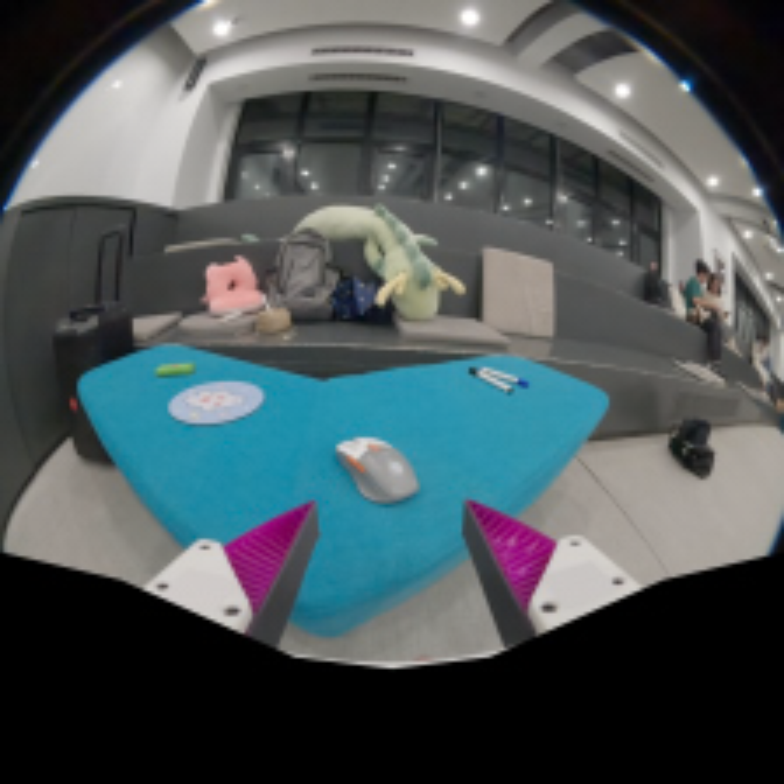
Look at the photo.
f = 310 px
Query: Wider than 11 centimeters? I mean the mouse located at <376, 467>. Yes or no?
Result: No
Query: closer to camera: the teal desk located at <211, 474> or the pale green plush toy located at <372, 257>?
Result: The teal desk
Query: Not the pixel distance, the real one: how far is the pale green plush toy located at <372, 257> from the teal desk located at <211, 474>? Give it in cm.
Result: 130.5 centimeters
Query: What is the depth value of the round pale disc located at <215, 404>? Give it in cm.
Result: 51.0 centimeters
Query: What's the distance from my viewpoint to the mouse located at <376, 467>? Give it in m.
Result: 0.340 meters
